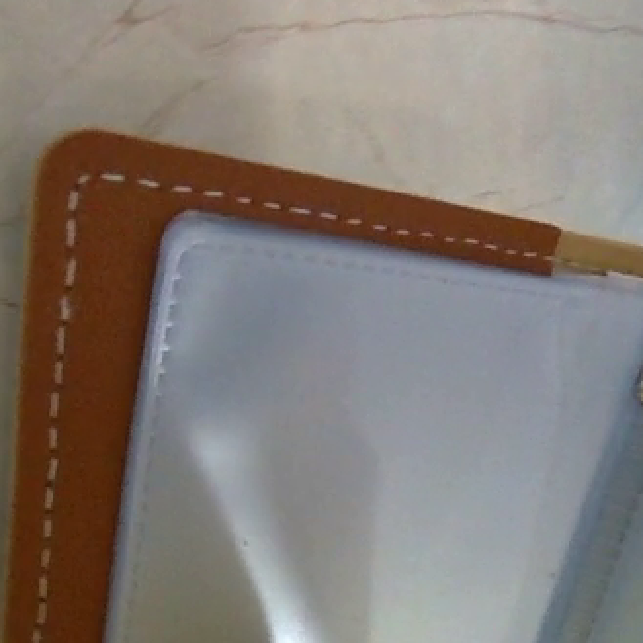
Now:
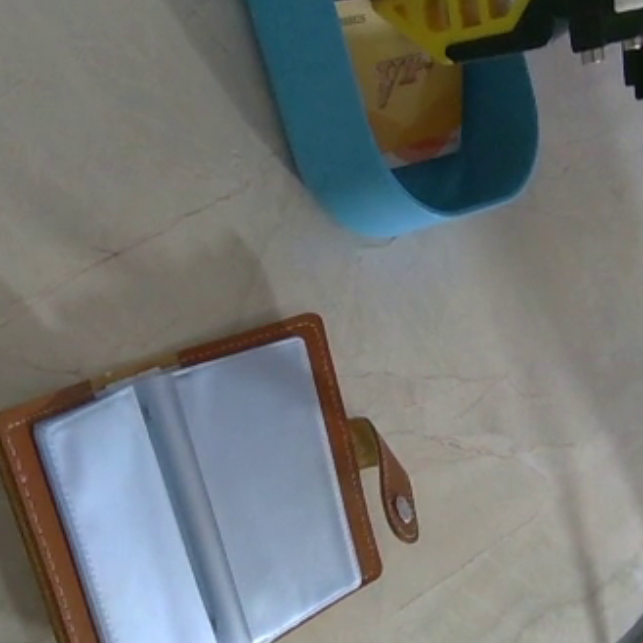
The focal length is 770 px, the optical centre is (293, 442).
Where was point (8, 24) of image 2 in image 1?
out of view
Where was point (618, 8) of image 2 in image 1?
moved
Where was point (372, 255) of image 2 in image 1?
out of view
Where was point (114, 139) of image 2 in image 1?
out of view
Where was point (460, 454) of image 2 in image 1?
out of view
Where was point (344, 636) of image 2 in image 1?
out of view
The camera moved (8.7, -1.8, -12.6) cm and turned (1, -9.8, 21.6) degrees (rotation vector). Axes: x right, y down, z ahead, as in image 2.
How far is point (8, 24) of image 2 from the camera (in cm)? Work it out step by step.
Same point in image 1: out of view, so can't triangulate
Depth ≈ 22.0 cm
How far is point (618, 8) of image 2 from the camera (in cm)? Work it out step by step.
Same point in image 1: it moved, so can't triangulate
Depth ≈ 21.6 cm
